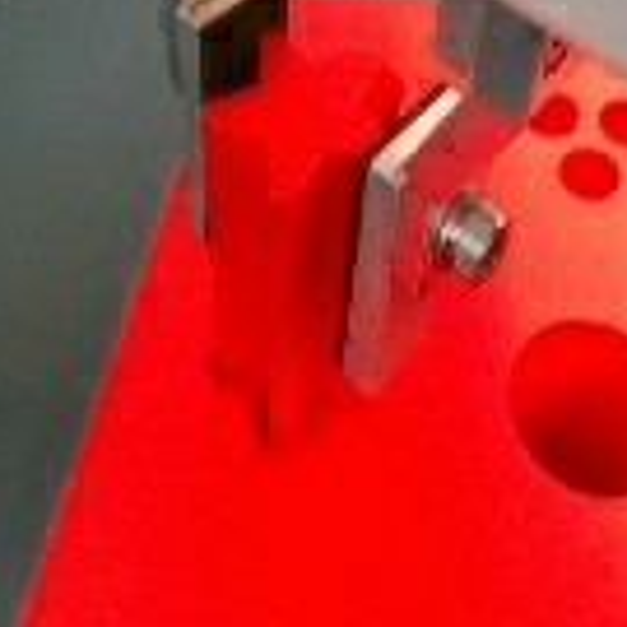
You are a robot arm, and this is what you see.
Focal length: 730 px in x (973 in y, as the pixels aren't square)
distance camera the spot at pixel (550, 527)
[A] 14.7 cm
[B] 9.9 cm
A

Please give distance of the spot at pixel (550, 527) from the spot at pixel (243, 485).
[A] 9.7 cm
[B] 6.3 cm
B

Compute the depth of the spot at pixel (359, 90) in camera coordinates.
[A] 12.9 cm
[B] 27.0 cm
A

